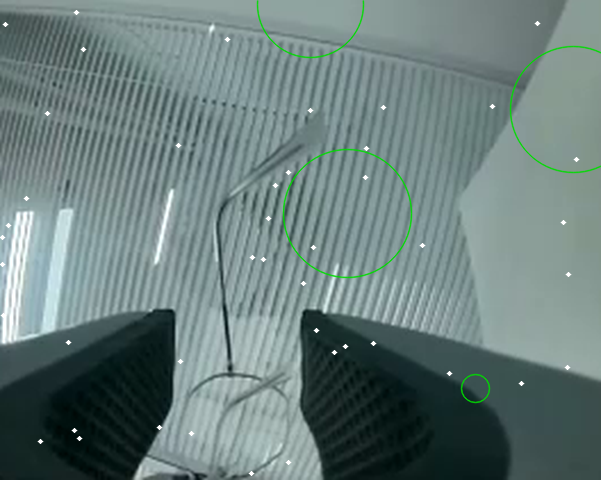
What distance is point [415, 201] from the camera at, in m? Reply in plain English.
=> About 0.664 meters.
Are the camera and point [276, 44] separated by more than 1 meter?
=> no
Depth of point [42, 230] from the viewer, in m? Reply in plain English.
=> Close to 0.656 meters.
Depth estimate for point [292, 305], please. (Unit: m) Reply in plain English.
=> About 0.693 meters from the camera.
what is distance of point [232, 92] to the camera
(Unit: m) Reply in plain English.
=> Approximately 0.625 meters.
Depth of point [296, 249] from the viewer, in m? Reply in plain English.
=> Looks like 0.675 meters.
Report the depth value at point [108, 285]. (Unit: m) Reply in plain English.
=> The depth is 0.678 meters.
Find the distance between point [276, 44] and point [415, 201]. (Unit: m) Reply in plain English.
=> roughly 0.413 meters
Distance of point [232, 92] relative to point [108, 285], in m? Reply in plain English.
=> Straight line: 0.488 meters.
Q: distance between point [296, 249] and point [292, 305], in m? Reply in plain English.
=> approx 0.112 meters
